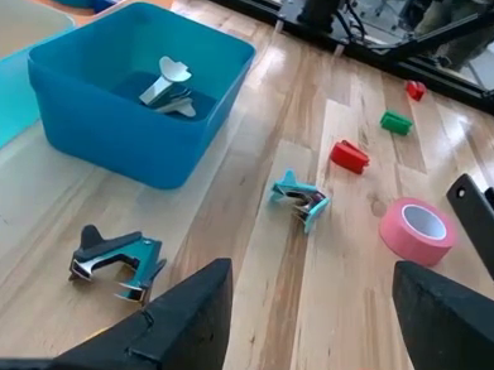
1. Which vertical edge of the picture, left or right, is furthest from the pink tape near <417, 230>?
left
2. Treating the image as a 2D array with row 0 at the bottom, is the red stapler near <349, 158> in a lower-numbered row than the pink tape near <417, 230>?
no
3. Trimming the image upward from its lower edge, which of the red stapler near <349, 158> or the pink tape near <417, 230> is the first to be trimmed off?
the pink tape
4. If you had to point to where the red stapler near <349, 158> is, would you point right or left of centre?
right
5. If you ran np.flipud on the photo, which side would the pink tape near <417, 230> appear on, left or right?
right
